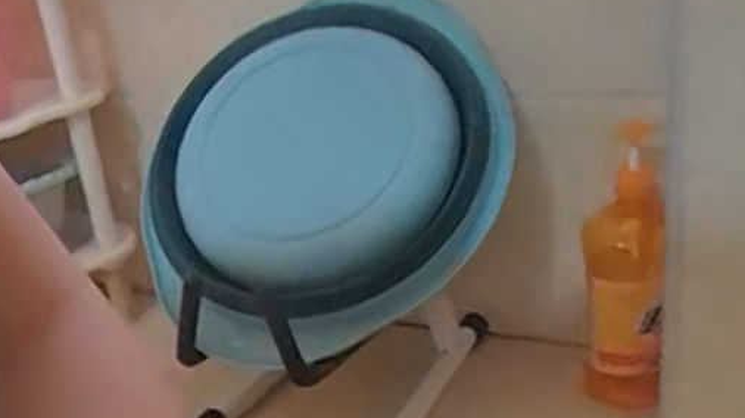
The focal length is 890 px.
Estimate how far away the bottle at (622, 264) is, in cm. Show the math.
Edges: (624, 120), (624, 407)
True span ≈ 27.4 cm
Span in the image = 407 − 120 = 287 px
Distance = focal length × true span ÷ span in the image = 890 × 27.4 ÷ 287 = 85.0 cm
